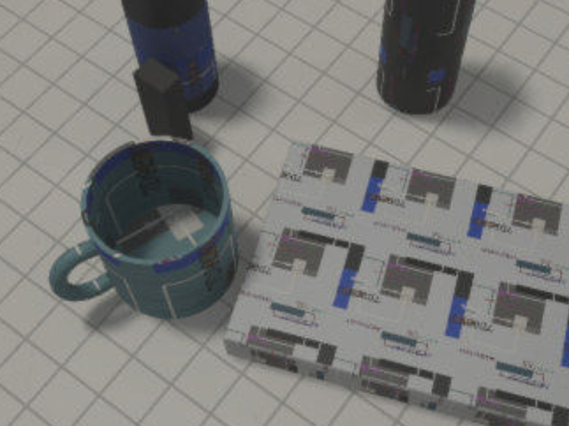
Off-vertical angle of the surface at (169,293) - 0°
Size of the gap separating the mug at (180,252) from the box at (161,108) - 3.6 centimetres
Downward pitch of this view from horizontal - 61°
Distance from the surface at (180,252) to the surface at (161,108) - 8.9 centimetres
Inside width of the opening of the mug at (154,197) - 7.4 centimetres
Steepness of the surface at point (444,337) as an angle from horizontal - 0°
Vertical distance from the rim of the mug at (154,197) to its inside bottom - 7.3 centimetres
